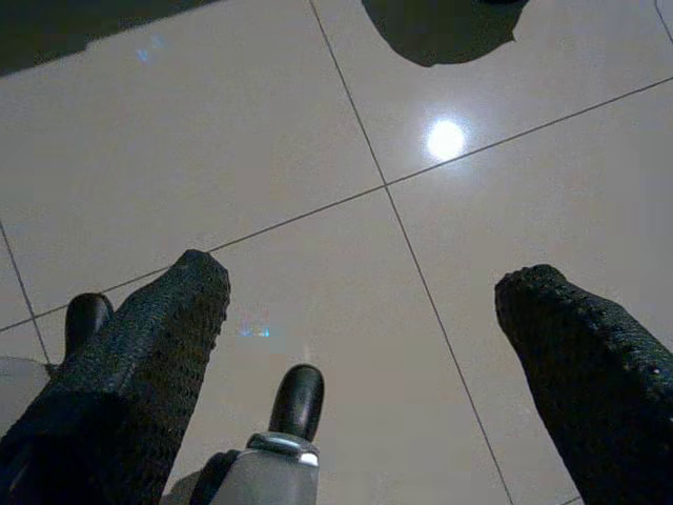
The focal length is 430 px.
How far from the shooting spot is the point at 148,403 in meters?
0.064

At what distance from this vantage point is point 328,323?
25.91 inches

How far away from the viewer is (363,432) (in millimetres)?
651

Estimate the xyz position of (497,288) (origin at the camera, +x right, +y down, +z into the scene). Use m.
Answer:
(0.041, 0.010, 0.105)

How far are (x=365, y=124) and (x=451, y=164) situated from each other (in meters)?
0.159

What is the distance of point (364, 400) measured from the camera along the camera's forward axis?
0.656m

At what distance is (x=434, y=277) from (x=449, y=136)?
0.781 ft

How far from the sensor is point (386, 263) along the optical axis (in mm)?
682

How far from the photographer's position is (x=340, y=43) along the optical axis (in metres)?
0.707

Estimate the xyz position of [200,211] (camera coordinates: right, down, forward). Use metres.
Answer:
(-0.208, -0.054, 0.658)

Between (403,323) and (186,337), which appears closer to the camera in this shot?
(186,337)

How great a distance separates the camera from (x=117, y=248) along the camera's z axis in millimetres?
636

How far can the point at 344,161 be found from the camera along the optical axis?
0.692 metres

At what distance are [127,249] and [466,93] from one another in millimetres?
607

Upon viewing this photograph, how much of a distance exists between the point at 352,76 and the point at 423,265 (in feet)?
1.099

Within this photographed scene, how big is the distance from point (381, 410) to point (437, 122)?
0.479 m

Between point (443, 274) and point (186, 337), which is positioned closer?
point (186, 337)

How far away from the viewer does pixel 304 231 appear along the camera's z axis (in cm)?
67.2

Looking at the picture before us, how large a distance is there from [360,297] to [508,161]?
0.343m

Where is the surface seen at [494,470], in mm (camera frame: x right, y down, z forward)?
(255, 356, 668)
